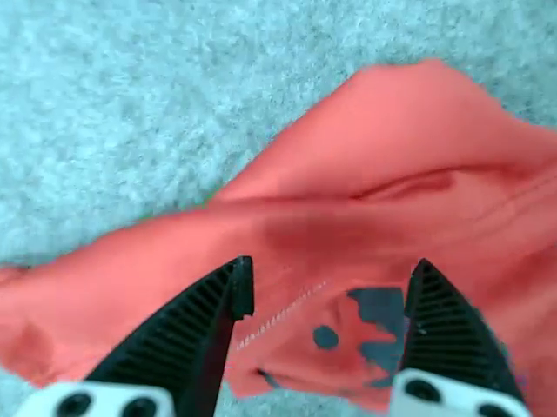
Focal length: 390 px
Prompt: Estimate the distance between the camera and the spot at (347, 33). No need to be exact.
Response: 14 centimeters

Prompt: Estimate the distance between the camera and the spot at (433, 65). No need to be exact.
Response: 14 centimeters

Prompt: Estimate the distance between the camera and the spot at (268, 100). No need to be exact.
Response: 15 centimeters

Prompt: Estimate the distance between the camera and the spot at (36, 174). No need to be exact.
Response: 16 centimeters

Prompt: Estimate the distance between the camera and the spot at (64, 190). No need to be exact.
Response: 16 centimeters

